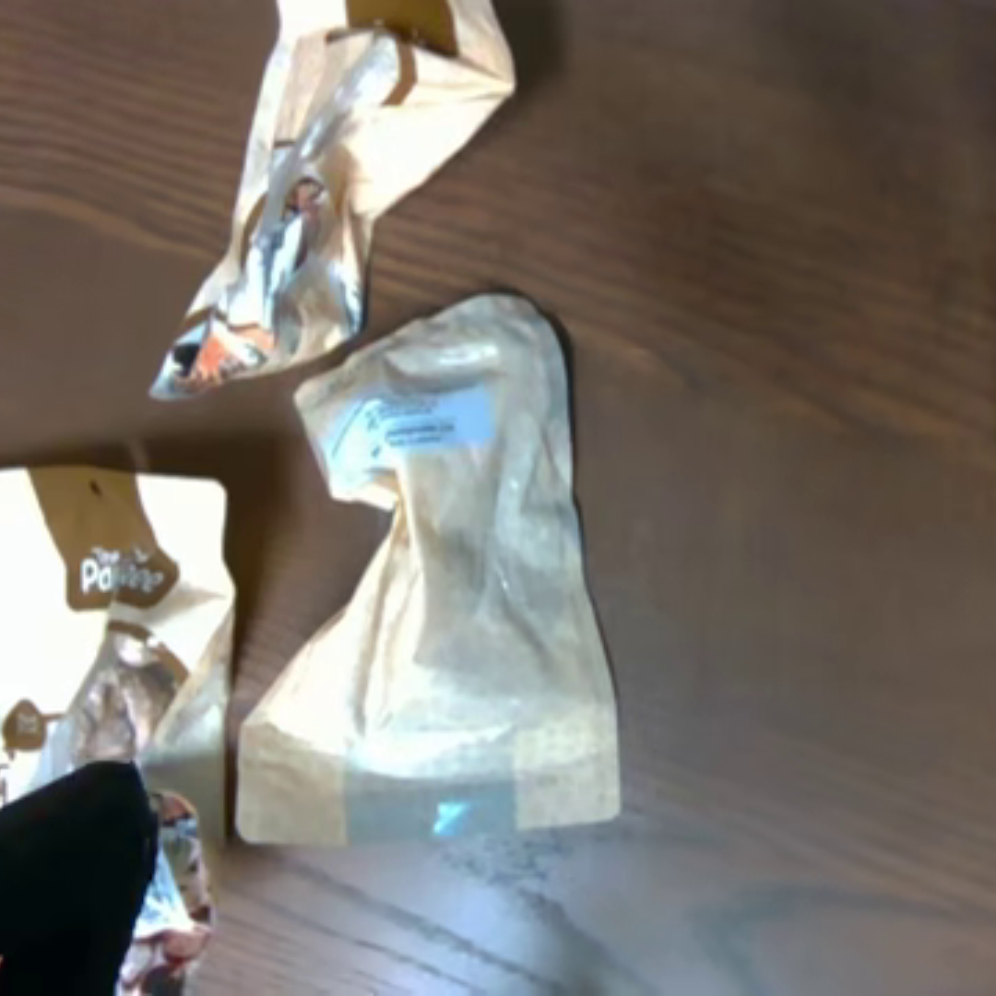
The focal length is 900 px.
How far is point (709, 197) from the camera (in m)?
0.402
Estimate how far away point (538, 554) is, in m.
0.375
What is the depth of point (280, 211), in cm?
35.6
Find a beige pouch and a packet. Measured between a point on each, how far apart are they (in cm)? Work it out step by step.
Beige pouch: at (109, 590), depth: about 38.8 cm
Packet: at (427, 731), depth: about 36.1 cm
Difference in the image plane: about 15.3 cm
Depth difference = 38.8 - 36.1 = 2.7 cm
Distance = sqrt(difference in the image plane^2 + depth difference^2) = sqrt(15.3^2 + 2.7^2) = 15.5 cm
